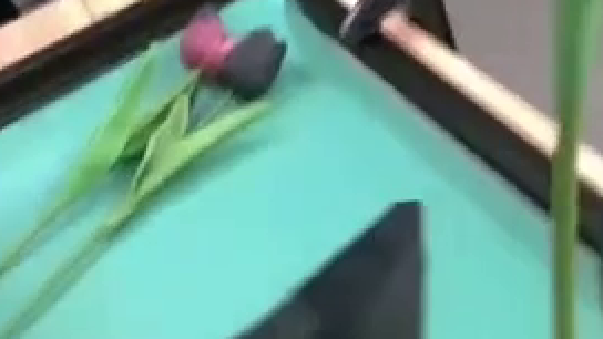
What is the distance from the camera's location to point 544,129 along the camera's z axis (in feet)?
1.158

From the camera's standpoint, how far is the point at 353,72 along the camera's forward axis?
459 millimetres

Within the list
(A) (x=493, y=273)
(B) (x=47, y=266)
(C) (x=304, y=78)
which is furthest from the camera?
(C) (x=304, y=78)

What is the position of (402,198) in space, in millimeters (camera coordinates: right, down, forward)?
(52, 15, 370)

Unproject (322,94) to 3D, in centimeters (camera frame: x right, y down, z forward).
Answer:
(1.4, -4.7, 45.3)

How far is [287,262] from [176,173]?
0.347ft

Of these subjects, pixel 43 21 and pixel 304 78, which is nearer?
pixel 304 78

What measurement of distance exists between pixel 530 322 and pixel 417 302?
0.226 metres

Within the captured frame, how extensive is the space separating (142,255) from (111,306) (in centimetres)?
3.1

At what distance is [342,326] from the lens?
0.225 ft

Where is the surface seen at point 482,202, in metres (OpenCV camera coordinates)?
(0.090, 0.017, 0.351)

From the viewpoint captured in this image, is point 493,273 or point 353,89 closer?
point 493,273

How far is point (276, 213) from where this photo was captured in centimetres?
39.5

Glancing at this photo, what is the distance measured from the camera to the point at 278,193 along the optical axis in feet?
1.330

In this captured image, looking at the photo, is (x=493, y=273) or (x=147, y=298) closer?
(x=493, y=273)

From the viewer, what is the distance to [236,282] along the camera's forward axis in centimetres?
37.2

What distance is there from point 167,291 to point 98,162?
11.3cm

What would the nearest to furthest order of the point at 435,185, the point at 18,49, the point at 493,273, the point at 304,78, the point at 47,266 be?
the point at 493,273 → the point at 435,185 → the point at 47,266 → the point at 304,78 → the point at 18,49

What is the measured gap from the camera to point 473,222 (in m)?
0.344

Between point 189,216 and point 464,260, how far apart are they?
0.522 ft

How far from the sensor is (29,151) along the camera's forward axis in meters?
0.497

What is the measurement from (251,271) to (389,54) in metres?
0.159

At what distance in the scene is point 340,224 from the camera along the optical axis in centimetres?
37.4
